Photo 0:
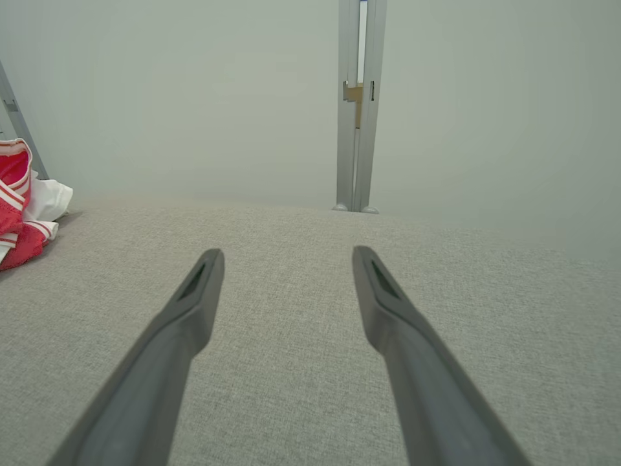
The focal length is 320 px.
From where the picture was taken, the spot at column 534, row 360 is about 232 millimetres away.
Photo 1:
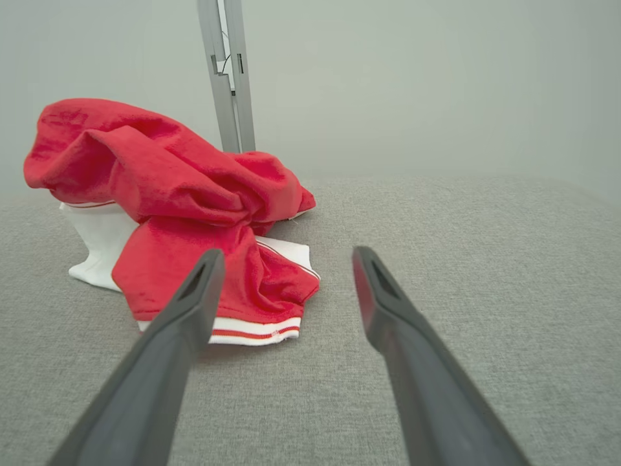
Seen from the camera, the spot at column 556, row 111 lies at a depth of 682 millimetres.
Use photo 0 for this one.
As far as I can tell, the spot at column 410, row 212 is 724 millimetres from the camera.
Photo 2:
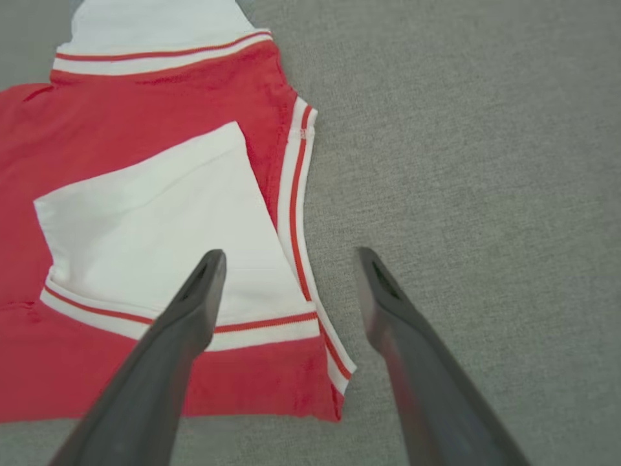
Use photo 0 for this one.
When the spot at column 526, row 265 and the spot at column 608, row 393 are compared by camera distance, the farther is the spot at column 526, row 265.
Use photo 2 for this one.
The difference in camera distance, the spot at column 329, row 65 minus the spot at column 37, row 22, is -43 millimetres.
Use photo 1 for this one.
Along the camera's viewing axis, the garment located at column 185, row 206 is 196 millimetres out.
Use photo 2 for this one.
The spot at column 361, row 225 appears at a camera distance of 179 millimetres.
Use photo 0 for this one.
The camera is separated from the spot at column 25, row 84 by 805 millimetres.
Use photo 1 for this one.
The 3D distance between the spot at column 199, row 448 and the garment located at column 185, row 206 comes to 138 millimetres.
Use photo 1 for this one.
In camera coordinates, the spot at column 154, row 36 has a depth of 581 millimetres.
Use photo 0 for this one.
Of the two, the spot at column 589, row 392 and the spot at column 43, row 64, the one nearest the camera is the spot at column 589, row 392.
